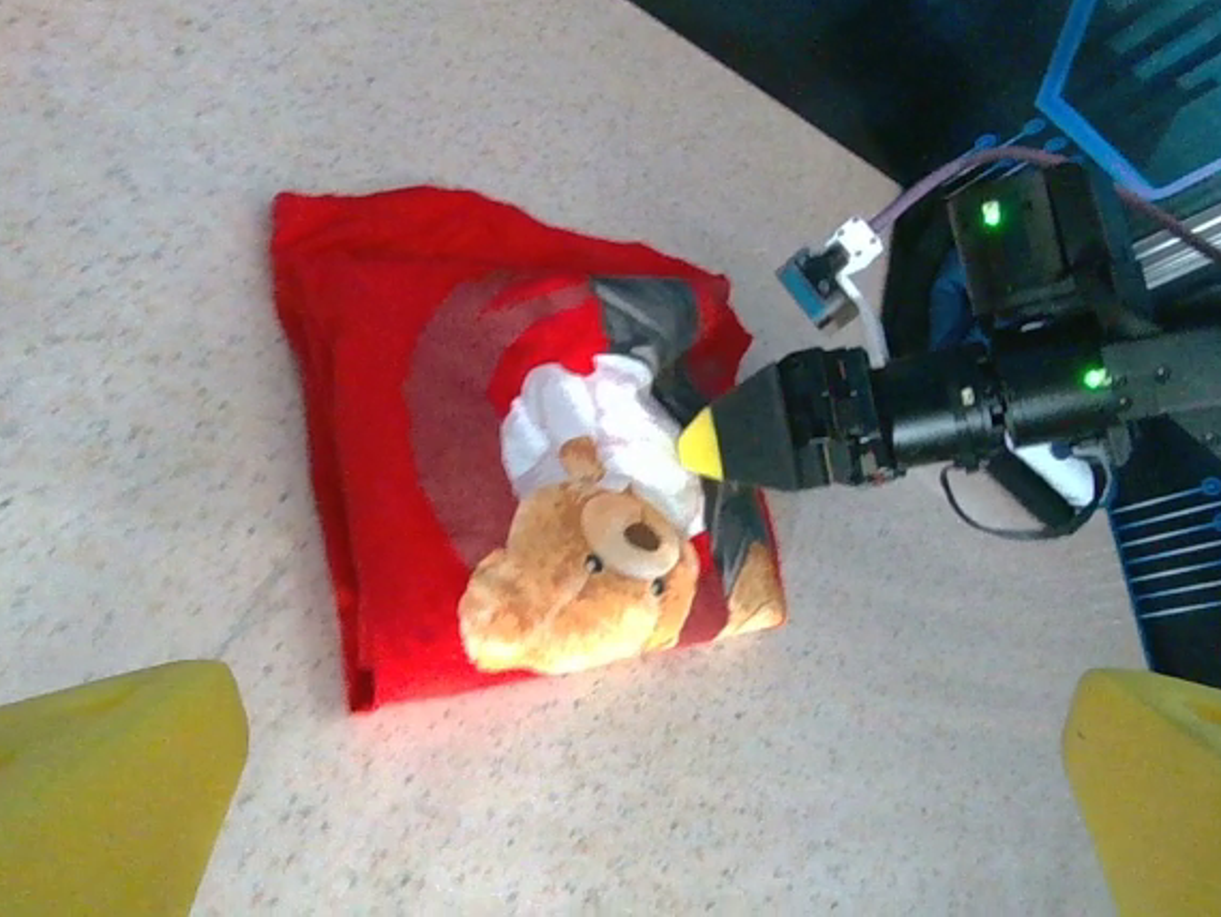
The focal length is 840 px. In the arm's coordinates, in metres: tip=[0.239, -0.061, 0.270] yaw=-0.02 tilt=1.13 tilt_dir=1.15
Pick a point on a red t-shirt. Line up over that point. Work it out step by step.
Red t-shirt: at (384, 406)
Going straight down, the gripper lands at: (148, 804)
Offset right in the image ~ 0.042 m
Offset up in the image ~ 0.152 m
Image right, in the arm's axes = (cos(yaw), sin(yaw)) = (cos(-0.02), sin(-0.02)) = (1.000, -0.020)
Image up, in the arm's axes = (-sin(yaw), cos(yaw)) = (0.020, 1.000)
Move = offset right * image right + offset up * image up = 0.042 * (1.000, -0.020) + 0.152 * (0.020, 1.000) = (0.045, 0.151) m
Target = tip + move = (0.239, -0.061) + (0.045, 0.151) = (0.284, 0.090) m
Distance to move = sqrt(0.045**2 + 0.151**2) = 0.158 m
Lined up before the move (within 0.02 m)? 0.158 >= 0.02, so no
